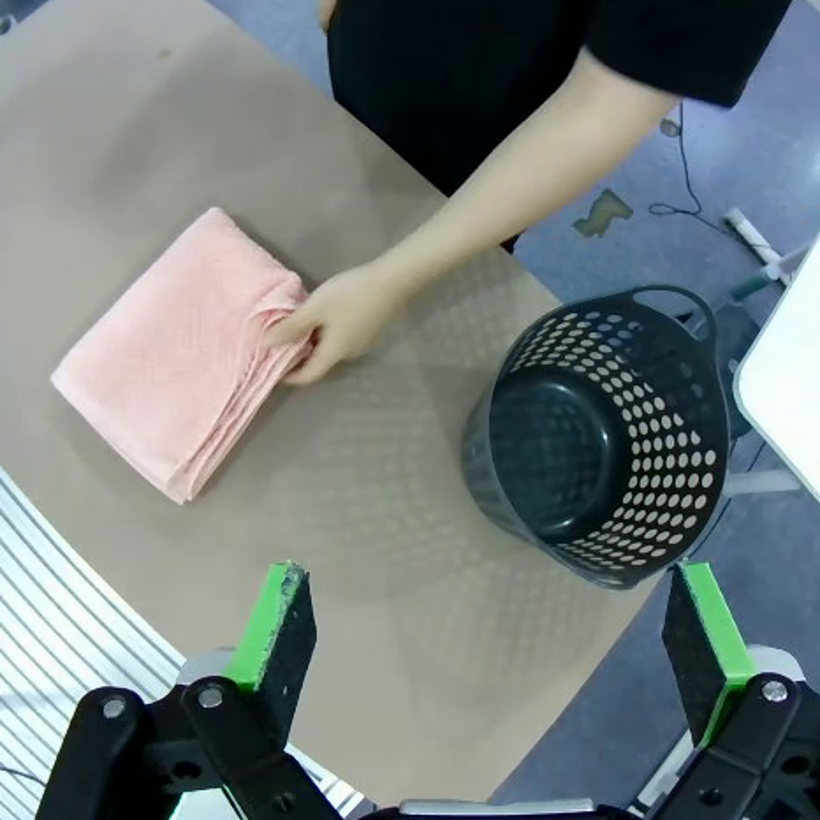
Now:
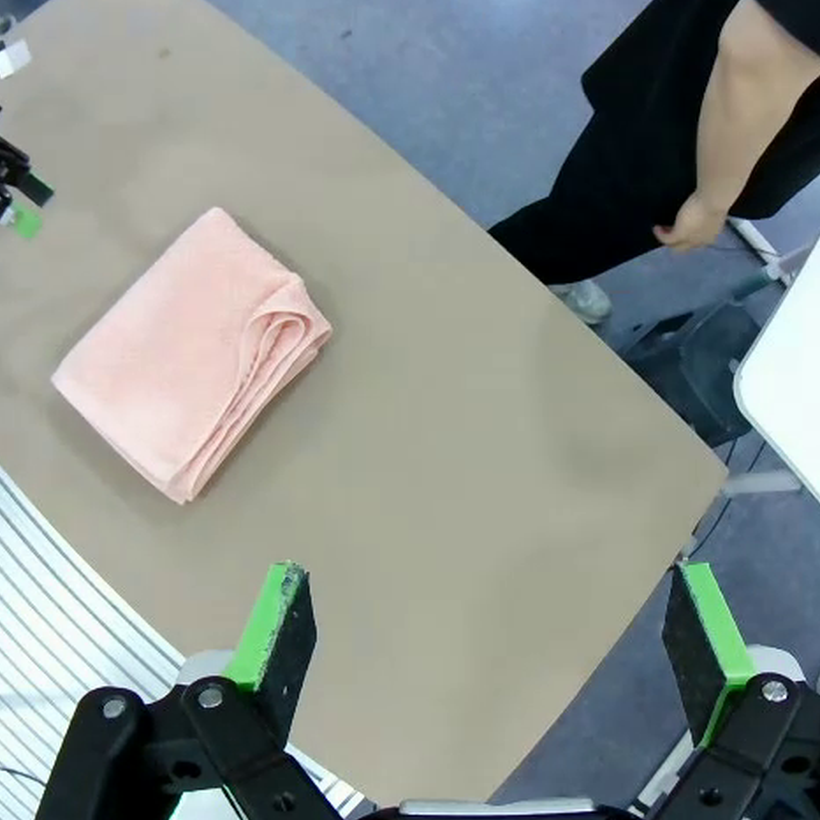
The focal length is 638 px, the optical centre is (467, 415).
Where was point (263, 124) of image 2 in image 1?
[261, 124]
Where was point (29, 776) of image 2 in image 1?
[28, 776]
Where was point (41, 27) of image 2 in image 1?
[39, 27]
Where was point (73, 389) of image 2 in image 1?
[72, 389]
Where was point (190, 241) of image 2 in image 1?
[189, 242]
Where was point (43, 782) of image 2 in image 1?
[42, 782]
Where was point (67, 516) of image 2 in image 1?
[67, 516]
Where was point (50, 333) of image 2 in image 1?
[49, 333]
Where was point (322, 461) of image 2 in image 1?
[321, 461]
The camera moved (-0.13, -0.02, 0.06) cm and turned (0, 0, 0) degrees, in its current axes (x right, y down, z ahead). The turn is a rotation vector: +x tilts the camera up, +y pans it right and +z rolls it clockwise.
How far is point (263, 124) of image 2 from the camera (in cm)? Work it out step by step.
In image 1: (261, 124)
Lens distortion: too large to triangulate
Depth ≈ 71.3 cm
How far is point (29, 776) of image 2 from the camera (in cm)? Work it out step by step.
In image 1: (28, 776)
Lens distortion: too large to triangulate
Depth ≈ 64.1 cm
